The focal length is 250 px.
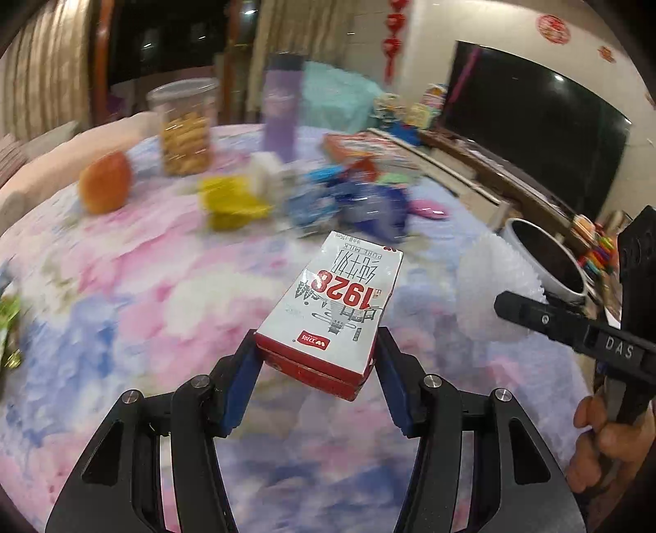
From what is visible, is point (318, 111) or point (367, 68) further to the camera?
point (367, 68)

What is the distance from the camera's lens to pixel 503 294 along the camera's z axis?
126 millimetres

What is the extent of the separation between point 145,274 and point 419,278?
256mm

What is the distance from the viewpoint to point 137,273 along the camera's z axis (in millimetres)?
188

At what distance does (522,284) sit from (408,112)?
6.380 feet

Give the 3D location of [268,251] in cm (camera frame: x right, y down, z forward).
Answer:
(-4.2, -1.6, 22.7)

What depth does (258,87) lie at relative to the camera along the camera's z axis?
1.94 meters

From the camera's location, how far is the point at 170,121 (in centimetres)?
27.6

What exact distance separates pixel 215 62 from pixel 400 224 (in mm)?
3727

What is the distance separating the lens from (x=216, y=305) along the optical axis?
0.18 metres

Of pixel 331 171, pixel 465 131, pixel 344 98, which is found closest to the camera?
pixel 331 171

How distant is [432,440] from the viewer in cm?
5.0

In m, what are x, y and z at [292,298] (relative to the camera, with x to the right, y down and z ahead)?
(-0.010, 0.013, 0.115)

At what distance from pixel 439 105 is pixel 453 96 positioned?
31.3 cm

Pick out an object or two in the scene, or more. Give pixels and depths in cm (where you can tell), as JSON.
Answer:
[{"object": "milk carton", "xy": [340, 304], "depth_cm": 11.2}, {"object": "grey bin", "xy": [545, 258]}, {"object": "pink-and-blue tablecloth", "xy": [135, 287], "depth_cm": 17.8}]

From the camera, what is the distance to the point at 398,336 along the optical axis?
182 mm

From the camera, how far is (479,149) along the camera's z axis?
1.18 metres

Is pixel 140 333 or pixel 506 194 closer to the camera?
pixel 140 333
